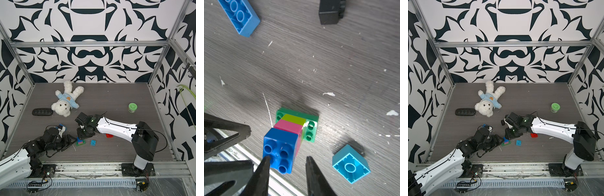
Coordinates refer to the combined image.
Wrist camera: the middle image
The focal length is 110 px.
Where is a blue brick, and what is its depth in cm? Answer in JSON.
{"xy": [280, 146], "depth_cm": 11.1}
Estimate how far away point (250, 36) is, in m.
0.177
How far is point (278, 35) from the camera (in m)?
0.160
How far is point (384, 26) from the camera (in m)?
0.117
